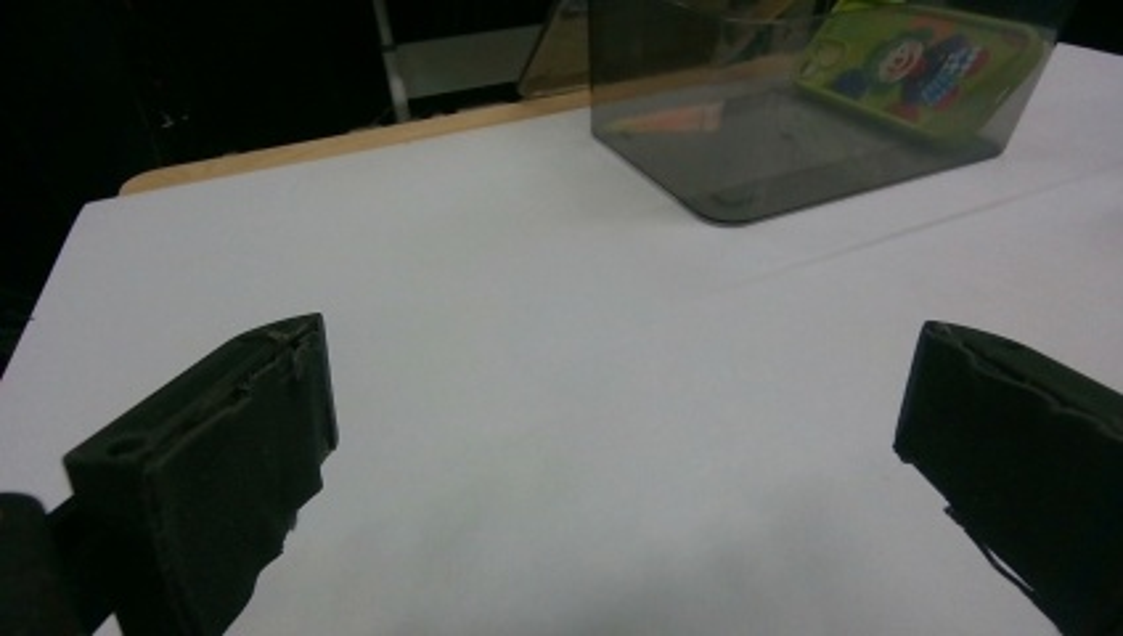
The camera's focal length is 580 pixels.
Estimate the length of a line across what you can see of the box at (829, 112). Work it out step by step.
Actual span ≈ 25.3 cm
Edges: (594, 112), (1021, 112)
Span in the image = 1021 − 594 = 427 px
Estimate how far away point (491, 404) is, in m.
0.211
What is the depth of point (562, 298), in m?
0.260
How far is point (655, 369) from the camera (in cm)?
22.2
